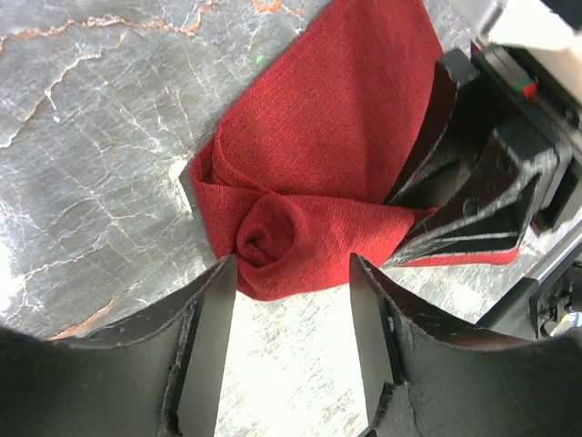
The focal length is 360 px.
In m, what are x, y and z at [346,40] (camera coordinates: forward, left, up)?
(0.215, -0.031, 0.109)

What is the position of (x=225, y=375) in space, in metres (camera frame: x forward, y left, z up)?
(0.198, 0.039, -0.087)

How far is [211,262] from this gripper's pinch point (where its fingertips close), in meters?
0.055

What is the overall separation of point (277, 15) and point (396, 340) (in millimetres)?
178

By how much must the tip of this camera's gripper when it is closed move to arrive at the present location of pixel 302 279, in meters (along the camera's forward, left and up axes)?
(0.025, -0.005, -0.011)

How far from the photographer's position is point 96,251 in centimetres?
15.3

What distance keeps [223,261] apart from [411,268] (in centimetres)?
19.1

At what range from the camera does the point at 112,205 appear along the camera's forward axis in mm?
154

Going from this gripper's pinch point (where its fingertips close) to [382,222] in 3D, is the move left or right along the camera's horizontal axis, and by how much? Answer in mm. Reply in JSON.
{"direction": "right", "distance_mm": 48}

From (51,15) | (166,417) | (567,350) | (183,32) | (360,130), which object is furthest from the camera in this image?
(360,130)

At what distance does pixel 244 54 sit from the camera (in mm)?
180

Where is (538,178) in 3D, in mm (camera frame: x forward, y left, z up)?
(135, -93, 16)

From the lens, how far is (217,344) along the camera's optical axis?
11.2cm

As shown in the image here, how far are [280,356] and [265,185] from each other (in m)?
0.106

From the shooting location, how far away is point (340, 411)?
0.256m

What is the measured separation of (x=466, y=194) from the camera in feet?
0.552

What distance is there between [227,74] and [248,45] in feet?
0.064

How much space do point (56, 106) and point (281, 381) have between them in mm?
188

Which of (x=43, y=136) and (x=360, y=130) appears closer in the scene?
(x=43, y=136)

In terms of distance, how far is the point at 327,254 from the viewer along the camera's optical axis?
0.174 metres

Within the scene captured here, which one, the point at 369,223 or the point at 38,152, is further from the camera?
the point at 369,223

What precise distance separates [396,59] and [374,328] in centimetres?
20.5

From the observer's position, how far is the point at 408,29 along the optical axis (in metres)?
0.245

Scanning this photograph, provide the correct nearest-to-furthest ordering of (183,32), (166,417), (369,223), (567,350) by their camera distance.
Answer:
(567,350) < (166,417) < (183,32) < (369,223)

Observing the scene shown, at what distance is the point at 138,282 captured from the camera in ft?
0.541

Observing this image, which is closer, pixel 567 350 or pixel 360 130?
pixel 567 350

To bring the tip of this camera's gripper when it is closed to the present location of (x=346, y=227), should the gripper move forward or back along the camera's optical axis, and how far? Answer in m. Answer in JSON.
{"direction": "forward", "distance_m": 0.033}
